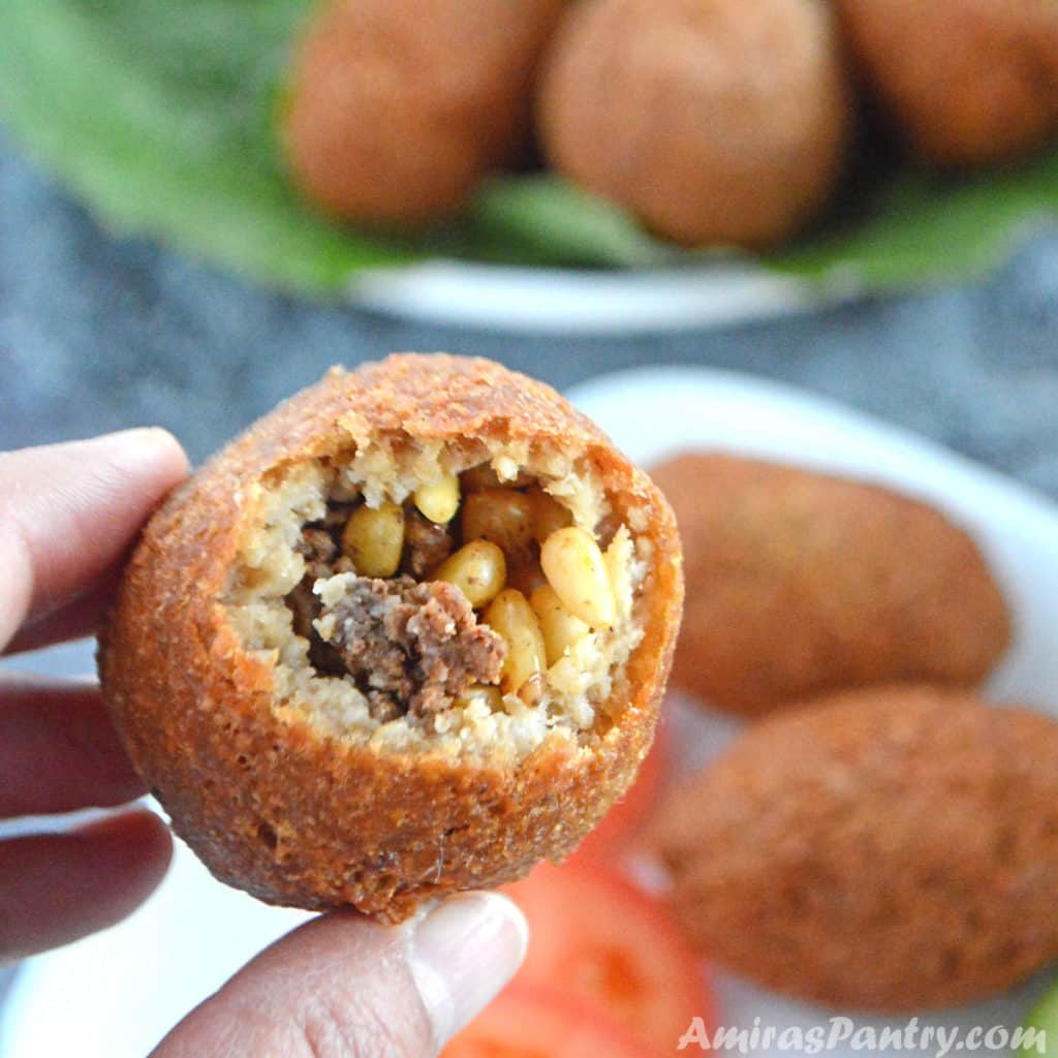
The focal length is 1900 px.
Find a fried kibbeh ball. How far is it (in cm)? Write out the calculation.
Location: (396, 638)
Edges: (167, 807), (632, 469)
Apparent size = sqrt((632 - 167)^2 + (807 - 469)^2) = 575 px
True size ≈ 4.7 cm
Depth = focal length * true size / apparent size = 1900 * 4.7 / 575 = 15.5 cm
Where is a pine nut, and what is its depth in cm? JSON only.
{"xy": [517, 638], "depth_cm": 15.6}
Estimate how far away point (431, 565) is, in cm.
16.0
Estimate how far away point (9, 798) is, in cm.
21.5
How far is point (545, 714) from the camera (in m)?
0.157
